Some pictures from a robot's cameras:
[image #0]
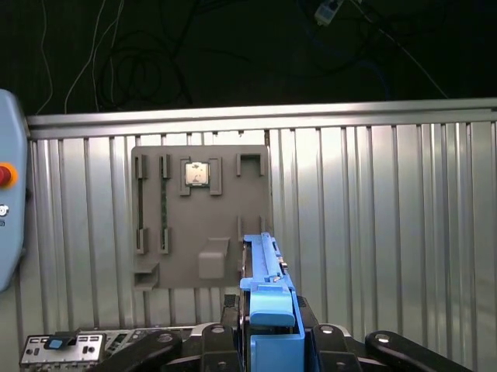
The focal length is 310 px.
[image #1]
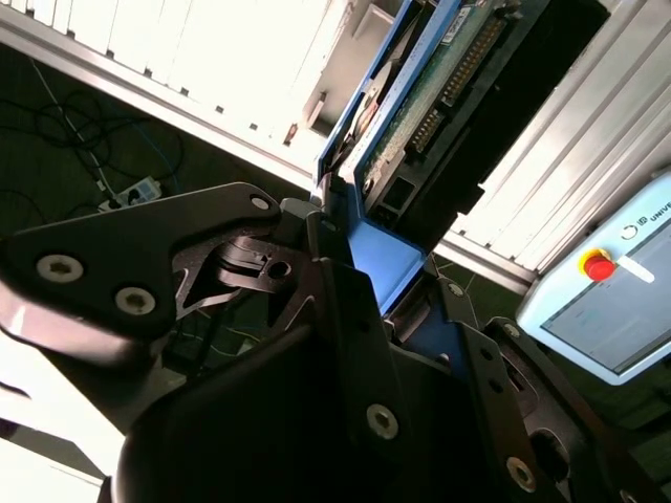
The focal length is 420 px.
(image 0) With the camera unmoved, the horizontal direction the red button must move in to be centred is right.
